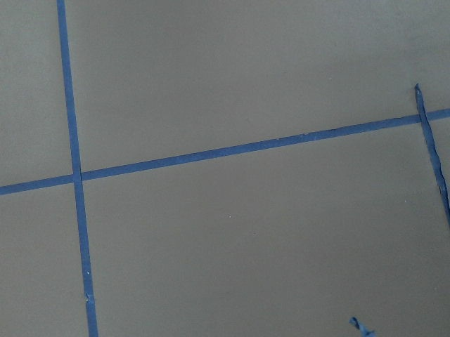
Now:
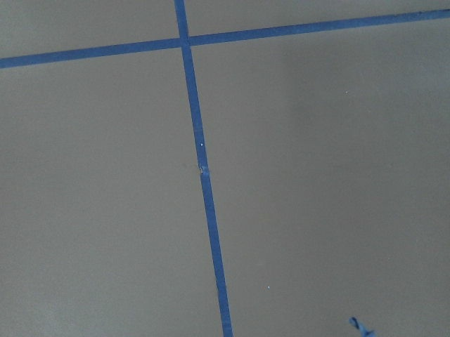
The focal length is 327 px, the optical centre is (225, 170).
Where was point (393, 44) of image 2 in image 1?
[277, 167]
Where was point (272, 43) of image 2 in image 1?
[157, 174]
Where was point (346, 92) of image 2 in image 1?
[231, 216]
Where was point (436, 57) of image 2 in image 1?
[324, 177]
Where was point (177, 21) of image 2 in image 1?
[71, 159]
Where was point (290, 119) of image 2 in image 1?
[174, 245]
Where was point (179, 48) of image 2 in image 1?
[72, 184]
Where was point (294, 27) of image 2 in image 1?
[177, 157]
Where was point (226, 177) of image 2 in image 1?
[111, 305]
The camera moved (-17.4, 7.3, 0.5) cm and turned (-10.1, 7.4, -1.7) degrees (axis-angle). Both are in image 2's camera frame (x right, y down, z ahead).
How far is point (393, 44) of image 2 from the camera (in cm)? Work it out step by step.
In image 1: (277, 167)
Lens distortion: small
With the camera's turn undone = (277, 167) rotated by (10.1, -7.4, 1.7) degrees = (236, 110)
Parallax in x = 236 - 393 = -157 px
Pixels from centre = 236 - 225 = 11 px
Depth = (focal length · move right - pixels from centre · move ahead) / parallax = (327 · (-17.4) - 11 · 0.5) / (-157) = (-5689.8 - 5.5) / (-157) = -5695.3 / (-157) = 36.3 cm
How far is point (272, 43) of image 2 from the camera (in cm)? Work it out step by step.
In image 1: (157, 174)
Lens distortion: small
With the camera's turn undone = (157, 174) rotated by (10.1, -7.4, 1.7) degrees = (111, 112)
Parallax in x = 111 - 272 = -161 px
Pixels from centre = 111 - 225 = -114 px
Depth = (focal length · move right - pixels from centre · move ahead) / parallax = (327 · (-17.4) - (-114) · 0.5) / (-161) = (-5689.8 - (-57)) / (-161) = -5632.8 / (-161) = 35.0 cm
